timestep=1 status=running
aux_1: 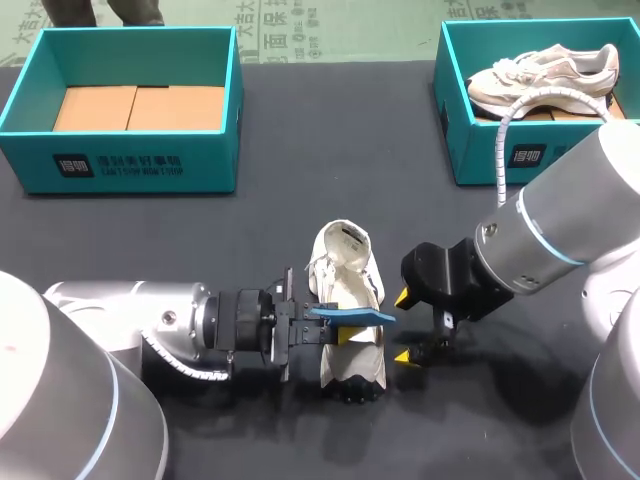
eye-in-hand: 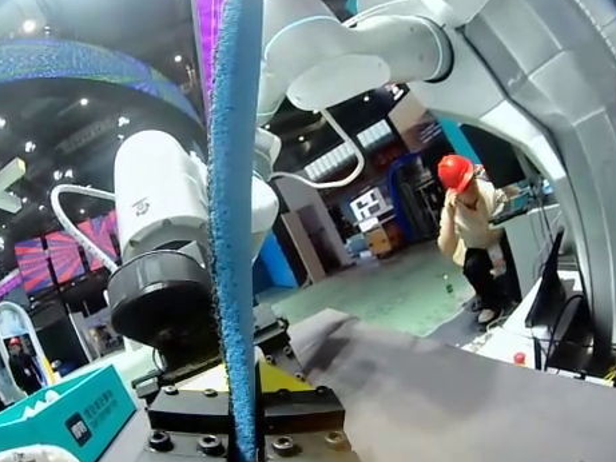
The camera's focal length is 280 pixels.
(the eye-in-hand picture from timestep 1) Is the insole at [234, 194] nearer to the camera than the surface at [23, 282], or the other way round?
the insole at [234, 194]
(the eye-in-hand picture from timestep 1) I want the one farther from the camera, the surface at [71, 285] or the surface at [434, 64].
the surface at [71, 285]
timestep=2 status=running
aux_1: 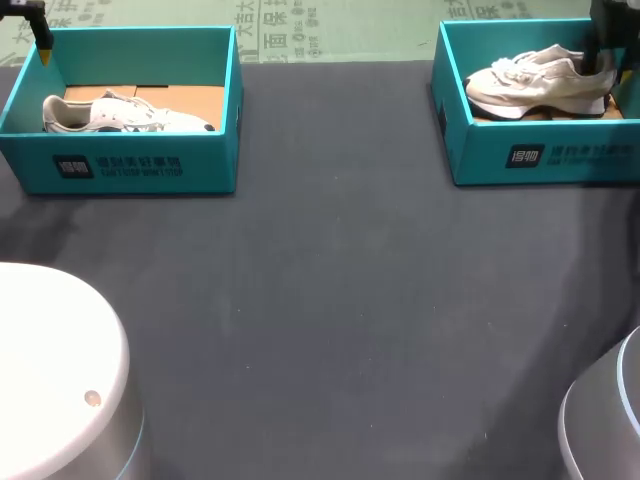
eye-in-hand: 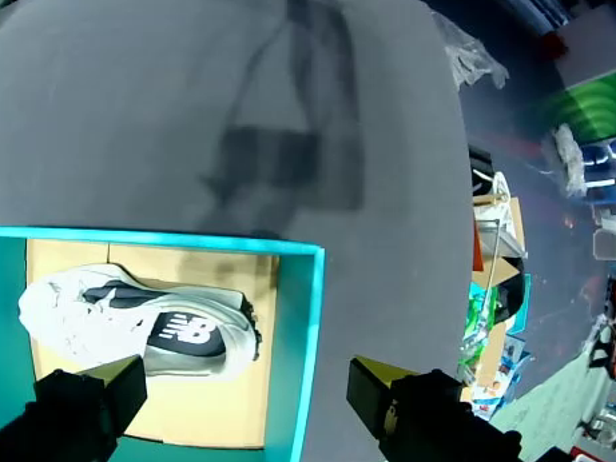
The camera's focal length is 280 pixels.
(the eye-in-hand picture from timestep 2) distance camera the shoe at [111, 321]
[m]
0.19 meters
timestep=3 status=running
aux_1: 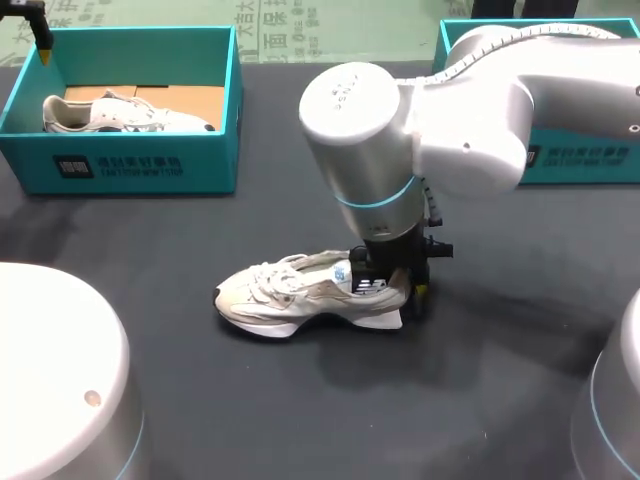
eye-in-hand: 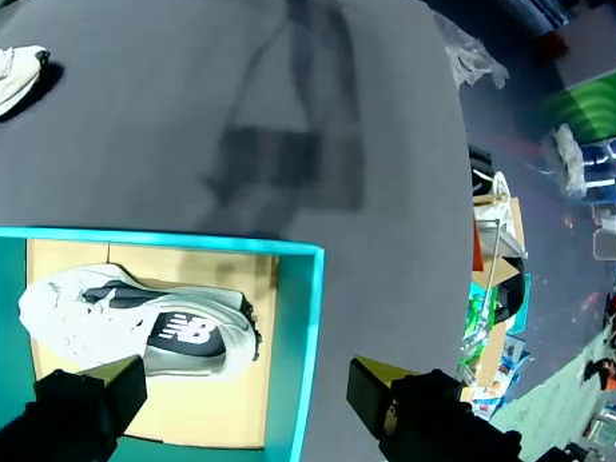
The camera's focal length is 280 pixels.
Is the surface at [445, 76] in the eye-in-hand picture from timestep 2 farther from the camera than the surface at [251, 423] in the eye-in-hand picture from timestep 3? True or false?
true
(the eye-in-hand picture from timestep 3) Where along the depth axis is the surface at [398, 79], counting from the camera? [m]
0.42 meters
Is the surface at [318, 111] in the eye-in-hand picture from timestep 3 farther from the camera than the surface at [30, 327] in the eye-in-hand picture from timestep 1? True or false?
false
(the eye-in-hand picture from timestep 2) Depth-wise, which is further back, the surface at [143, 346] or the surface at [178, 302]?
the surface at [178, 302]
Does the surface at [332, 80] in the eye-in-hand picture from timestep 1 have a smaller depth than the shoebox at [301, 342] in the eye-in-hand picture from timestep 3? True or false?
false
